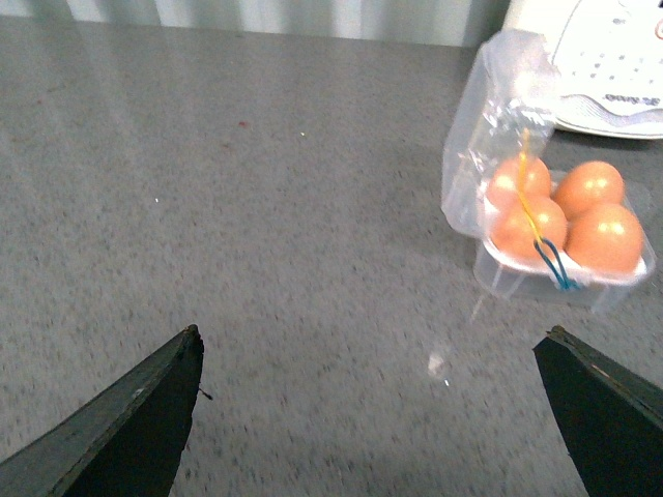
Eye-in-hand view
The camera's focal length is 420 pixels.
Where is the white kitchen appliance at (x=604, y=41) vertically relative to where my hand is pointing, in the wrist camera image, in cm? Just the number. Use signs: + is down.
-5.2
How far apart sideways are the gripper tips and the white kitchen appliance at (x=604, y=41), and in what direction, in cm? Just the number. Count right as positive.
21.8
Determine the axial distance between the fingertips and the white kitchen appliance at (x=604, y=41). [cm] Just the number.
30.5
